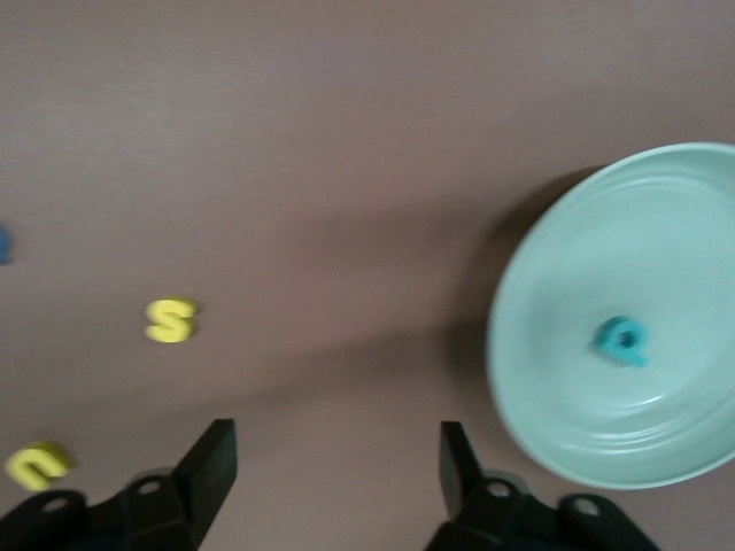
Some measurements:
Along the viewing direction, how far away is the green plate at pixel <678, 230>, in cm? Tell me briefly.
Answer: Maybe 24.8 centimetres.
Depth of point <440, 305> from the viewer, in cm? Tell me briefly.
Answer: Looks like 25.3 centimetres.
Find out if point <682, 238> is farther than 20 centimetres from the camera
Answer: Yes
